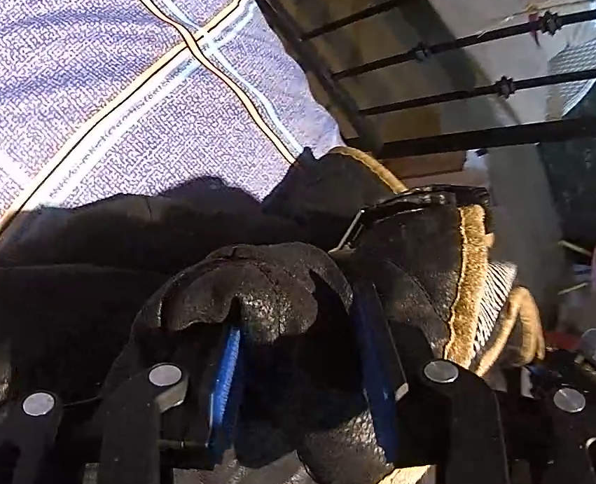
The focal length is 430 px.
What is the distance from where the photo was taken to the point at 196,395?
3.10 inches

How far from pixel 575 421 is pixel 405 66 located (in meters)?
1.403

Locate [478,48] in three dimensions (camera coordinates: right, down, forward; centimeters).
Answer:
(52.3, -54.0, 106.3)

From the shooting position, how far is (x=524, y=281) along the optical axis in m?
2.220

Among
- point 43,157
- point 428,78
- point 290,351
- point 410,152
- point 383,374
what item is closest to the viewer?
point 383,374

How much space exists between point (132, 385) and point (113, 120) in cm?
26.1

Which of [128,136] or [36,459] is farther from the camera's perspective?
[128,136]

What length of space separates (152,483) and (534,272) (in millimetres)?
2716

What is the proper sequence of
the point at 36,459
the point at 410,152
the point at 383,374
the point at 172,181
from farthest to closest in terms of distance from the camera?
the point at 410,152, the point at 172,181, the point at 383,374, the point at 36,459

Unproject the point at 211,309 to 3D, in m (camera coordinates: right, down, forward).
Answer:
(-0.021, 0.017, 0.104)

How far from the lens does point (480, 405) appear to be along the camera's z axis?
2.67 inches

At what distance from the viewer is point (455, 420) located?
0.215 ft

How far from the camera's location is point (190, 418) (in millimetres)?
73

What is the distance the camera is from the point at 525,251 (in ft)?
7.284

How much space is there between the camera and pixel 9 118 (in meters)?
0.233

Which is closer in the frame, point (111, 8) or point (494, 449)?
point (494, 449)

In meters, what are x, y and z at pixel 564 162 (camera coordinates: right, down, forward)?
(1.609, -0.431, 2.206)

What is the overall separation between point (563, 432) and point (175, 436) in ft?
0.224

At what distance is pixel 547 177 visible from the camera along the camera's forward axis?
7.807ft

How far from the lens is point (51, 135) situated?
10.05 inches

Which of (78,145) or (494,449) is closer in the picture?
(494,449)

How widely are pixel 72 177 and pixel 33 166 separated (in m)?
0.030

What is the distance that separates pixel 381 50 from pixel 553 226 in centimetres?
208.9
